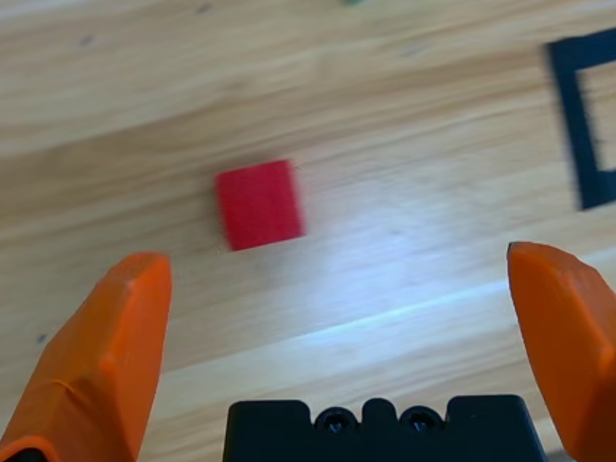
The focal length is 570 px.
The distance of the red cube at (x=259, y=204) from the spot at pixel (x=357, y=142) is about 79 mm.
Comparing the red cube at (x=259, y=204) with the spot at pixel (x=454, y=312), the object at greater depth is the spot at pixel (x=454, y=312).
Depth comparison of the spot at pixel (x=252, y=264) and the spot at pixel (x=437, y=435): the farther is the spot at pixel (x=252, y=264).
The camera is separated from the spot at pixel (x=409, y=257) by 336 mm.
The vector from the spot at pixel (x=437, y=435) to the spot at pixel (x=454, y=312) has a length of 274 mm.
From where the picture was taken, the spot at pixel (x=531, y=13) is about 335 mm away.
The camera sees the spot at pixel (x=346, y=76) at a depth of 327 mm.
